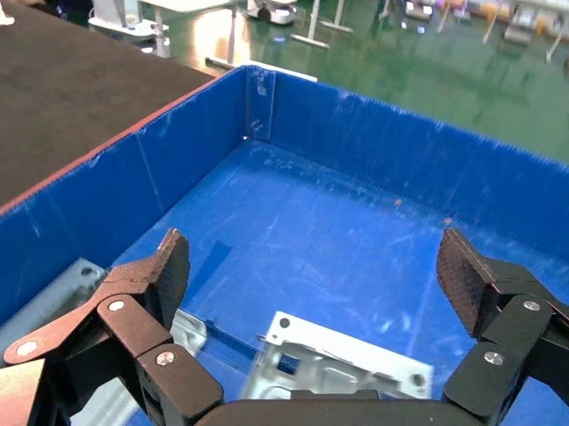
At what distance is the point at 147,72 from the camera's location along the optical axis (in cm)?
67.4

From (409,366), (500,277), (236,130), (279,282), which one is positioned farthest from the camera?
(236,130)

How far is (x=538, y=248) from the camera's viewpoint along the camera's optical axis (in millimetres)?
444

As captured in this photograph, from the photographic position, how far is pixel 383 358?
28.5 cm

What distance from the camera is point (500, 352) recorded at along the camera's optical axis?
0.261 ft

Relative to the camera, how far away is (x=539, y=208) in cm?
42.0

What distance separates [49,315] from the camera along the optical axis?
0.928 ft

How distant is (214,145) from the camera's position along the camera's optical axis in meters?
0.47

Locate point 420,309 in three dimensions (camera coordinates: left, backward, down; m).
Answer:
(-0.129, -0.366, 0.092)

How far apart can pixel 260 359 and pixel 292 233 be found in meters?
0.15

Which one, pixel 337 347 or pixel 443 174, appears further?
pixel 443 174

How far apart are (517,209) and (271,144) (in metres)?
0.31

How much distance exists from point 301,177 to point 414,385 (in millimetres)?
288

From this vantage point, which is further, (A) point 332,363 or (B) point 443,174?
(B) point 443,174

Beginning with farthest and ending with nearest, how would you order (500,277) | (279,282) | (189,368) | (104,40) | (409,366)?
(104,40), (279,282), (409,366), (500,277), (189,368)

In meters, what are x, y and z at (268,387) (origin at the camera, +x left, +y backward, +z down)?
(0.012, -0.289, 0.131)

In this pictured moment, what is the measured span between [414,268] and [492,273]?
11.72 inches

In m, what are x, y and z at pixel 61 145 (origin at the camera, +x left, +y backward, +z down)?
(0.277, -0.481, -0.083)

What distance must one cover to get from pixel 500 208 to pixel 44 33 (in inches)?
32.69

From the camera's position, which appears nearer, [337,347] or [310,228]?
[337,347]

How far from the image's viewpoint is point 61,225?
299 millimetres

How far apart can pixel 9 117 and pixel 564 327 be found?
24.09 inches

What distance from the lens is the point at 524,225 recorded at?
0.44m
